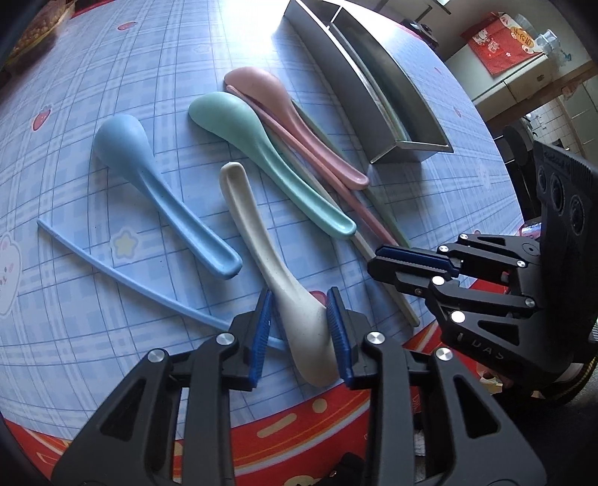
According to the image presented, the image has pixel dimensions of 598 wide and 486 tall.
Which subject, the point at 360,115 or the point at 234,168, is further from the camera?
the point at 360,115

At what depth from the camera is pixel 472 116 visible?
0.366m

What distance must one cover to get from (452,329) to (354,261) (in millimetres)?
83

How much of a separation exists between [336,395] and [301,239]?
0.362ft

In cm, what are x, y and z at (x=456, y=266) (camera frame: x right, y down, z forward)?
(10.1, 1.7, 12.4)

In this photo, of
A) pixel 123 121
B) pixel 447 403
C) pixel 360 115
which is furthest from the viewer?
pixel 360 115

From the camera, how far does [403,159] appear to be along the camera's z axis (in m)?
0.191

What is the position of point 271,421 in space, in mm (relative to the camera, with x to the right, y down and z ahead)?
(-17, 115, 113)

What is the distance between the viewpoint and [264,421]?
0.365ft

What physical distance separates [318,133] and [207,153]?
86mm

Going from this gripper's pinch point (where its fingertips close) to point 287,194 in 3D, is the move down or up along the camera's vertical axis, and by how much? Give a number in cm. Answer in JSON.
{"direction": "up", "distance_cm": 6.4}

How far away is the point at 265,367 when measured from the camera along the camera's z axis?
0.121m

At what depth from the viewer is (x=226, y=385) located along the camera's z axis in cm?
6.2

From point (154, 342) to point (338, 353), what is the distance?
9.8cm

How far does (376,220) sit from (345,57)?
148 millimetres

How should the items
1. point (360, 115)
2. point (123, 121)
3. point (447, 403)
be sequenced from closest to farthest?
point (447, 403) → point (123, 121) → point (360, 115)

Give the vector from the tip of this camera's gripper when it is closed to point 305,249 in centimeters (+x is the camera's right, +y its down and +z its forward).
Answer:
(0.4, -2.9, 1.5)

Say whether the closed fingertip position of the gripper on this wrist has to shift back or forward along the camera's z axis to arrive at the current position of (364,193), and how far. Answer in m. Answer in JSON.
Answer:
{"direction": "forward", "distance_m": 0.043}

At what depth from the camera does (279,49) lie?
0.183 metres

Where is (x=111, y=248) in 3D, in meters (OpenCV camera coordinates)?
(-0.109, 0.005, 0.102)

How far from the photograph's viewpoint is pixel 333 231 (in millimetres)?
141

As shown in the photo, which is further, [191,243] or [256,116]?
[256,116]

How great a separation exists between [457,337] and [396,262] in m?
0.061

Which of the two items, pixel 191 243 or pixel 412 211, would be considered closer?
pixel 191 243

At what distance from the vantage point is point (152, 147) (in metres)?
0.121

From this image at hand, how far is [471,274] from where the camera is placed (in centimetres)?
13.0

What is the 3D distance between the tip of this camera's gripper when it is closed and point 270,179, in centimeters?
7.9
